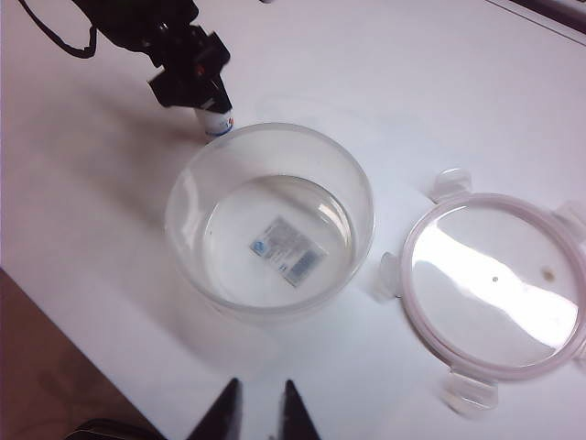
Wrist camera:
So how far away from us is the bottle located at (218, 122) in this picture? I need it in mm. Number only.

388

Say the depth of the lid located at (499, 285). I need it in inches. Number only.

13.6

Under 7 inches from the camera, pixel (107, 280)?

No

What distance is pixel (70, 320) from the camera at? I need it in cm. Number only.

35.6

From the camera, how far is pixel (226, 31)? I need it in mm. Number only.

482

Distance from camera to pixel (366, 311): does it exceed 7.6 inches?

Yes

